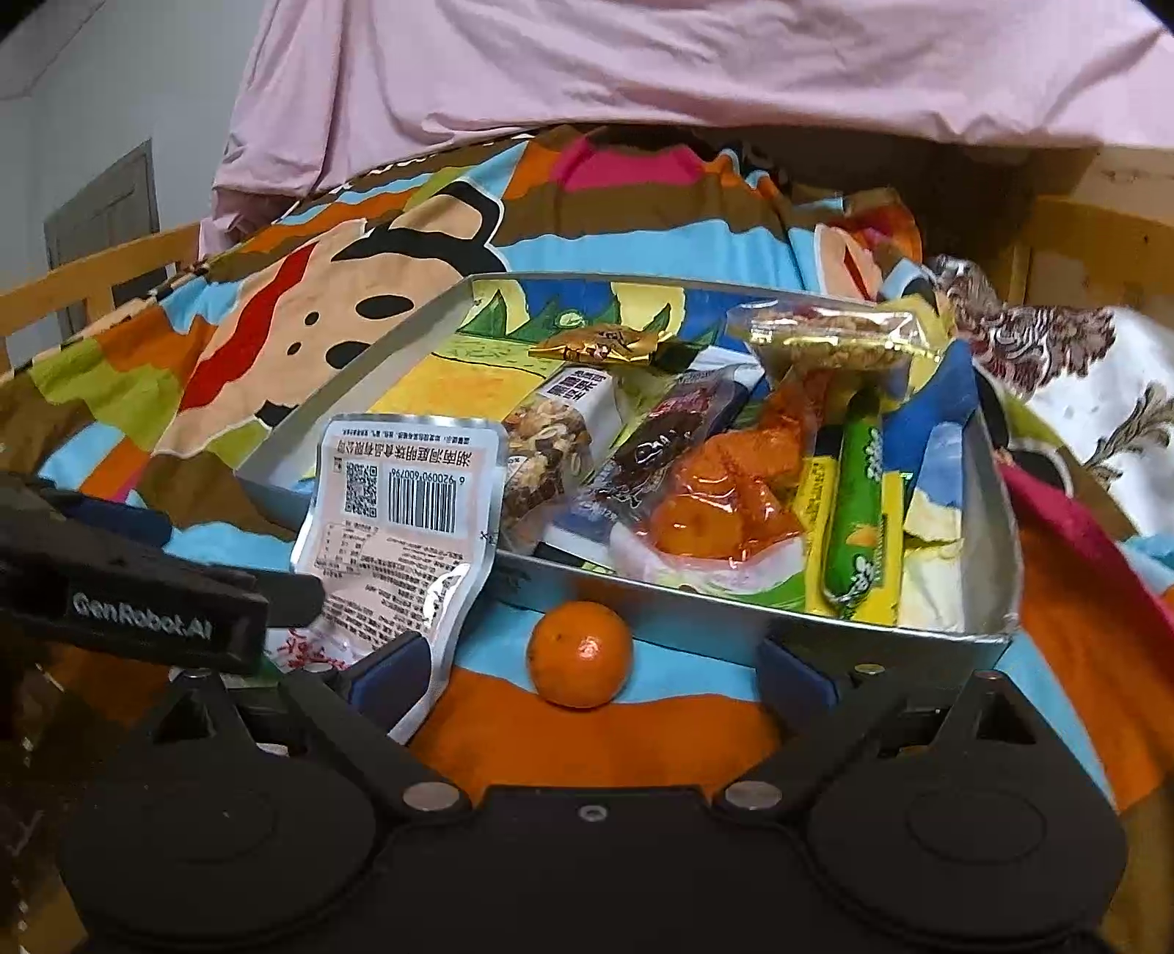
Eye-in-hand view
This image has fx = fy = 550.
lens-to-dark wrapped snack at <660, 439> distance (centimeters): 22.7
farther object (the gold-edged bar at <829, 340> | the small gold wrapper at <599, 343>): small gold wrapper
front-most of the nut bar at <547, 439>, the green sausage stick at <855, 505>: green sausage stick
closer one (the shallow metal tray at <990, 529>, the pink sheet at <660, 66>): shallow metal tray
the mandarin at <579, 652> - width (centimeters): 3.2
